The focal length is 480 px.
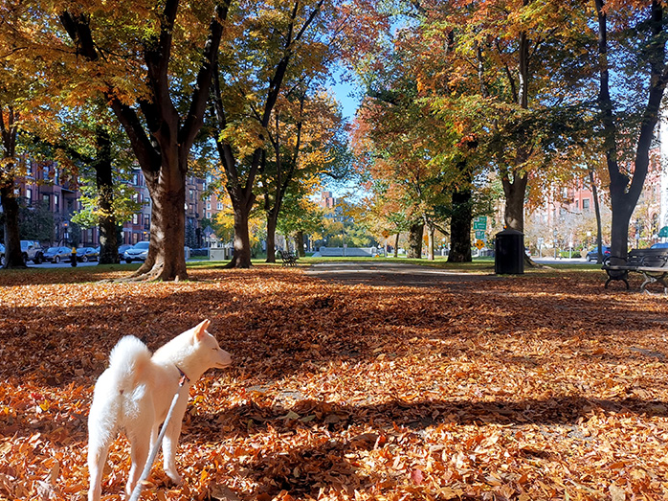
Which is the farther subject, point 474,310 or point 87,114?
point 87,114

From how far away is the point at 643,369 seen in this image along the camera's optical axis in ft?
16.3

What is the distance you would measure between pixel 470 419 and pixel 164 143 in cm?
1177

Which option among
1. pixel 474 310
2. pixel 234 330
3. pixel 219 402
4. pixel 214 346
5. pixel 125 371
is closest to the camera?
pixel 125 371

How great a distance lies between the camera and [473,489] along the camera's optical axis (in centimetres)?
260

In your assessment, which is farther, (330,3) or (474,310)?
(330,3)

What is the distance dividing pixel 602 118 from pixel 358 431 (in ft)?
46.1

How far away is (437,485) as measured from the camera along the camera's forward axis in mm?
2657

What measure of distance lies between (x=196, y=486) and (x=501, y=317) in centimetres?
667

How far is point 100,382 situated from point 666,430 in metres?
3.74

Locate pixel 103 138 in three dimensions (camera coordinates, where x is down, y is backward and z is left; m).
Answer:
(-5.76, -24.88, 11.87)

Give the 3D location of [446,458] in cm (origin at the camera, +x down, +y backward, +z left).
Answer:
(131, -298, -71)

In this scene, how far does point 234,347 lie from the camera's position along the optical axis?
20.1 feet

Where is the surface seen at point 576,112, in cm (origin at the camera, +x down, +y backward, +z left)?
(-421, -1466, -743)

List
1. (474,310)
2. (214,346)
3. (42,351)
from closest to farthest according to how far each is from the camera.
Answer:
(214,346) < (42,351) < (474,310)

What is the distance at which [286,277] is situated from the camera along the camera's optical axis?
1614cm

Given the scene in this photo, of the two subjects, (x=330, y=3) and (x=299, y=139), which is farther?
(x=299, y=139)

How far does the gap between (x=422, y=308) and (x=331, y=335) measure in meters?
2.80

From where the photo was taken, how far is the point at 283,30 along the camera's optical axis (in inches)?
784

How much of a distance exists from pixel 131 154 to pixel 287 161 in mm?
8710

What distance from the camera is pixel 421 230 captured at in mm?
39616

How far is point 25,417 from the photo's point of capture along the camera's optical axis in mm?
3787

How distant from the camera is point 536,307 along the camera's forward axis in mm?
9505
